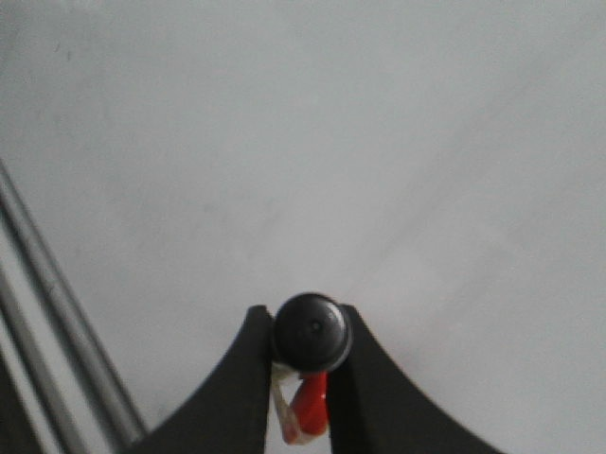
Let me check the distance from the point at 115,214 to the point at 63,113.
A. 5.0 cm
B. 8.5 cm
B.
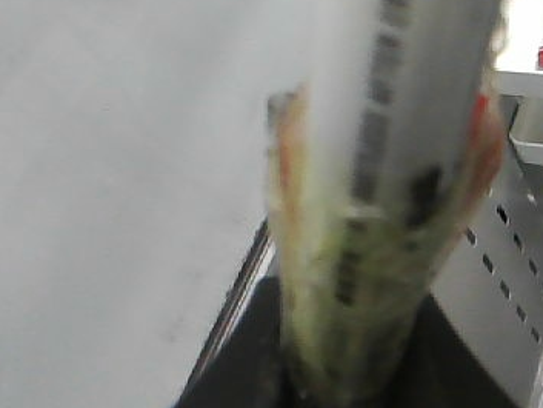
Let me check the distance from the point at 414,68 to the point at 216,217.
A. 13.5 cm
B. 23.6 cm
B.
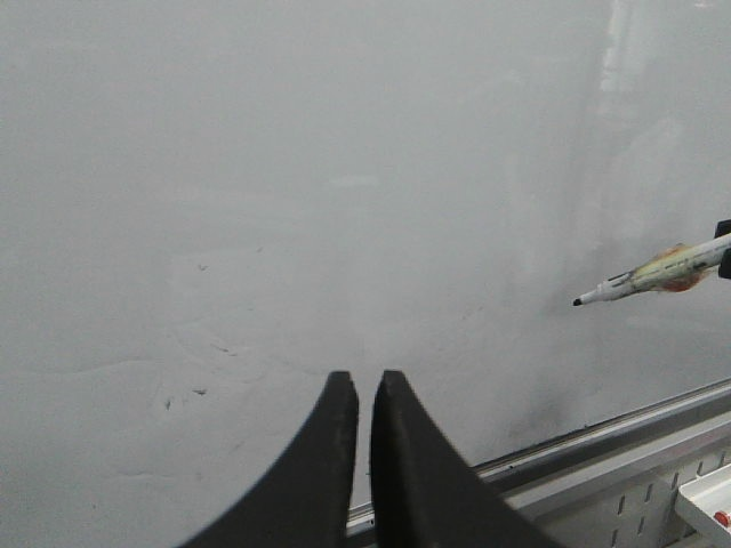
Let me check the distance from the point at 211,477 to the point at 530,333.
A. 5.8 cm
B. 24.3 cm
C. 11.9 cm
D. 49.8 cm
B.
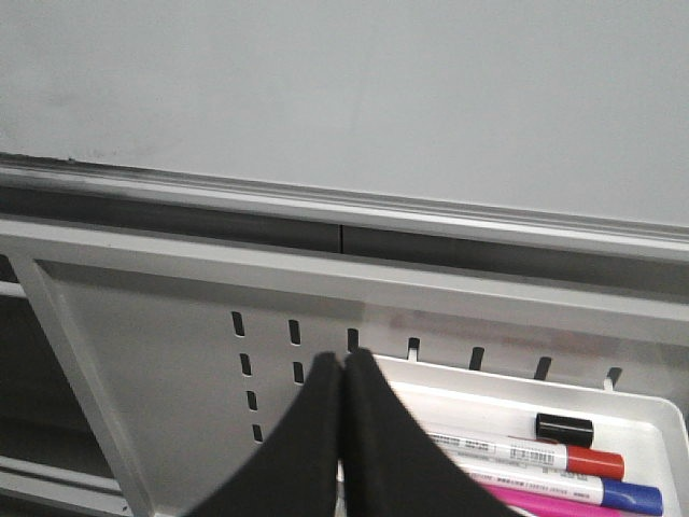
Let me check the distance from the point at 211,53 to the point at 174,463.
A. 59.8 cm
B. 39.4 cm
B.
